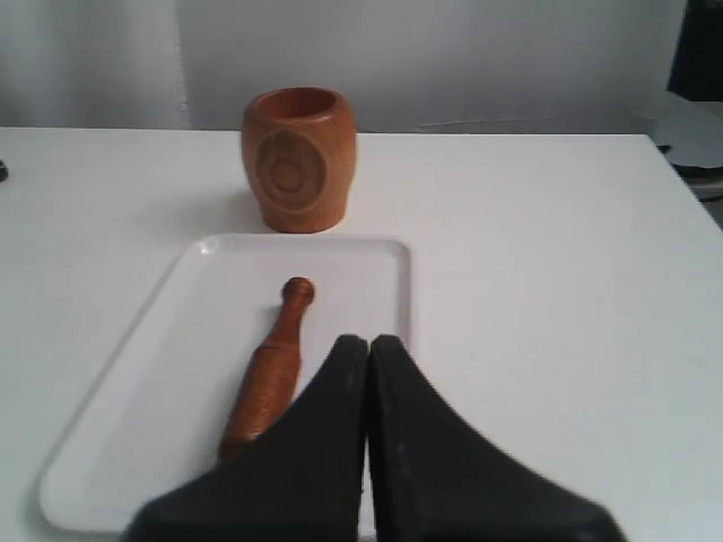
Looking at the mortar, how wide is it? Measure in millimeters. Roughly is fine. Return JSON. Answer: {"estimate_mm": 104}
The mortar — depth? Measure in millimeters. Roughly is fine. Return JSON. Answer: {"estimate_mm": 481}
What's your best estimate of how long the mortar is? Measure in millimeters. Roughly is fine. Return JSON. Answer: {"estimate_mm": 147}
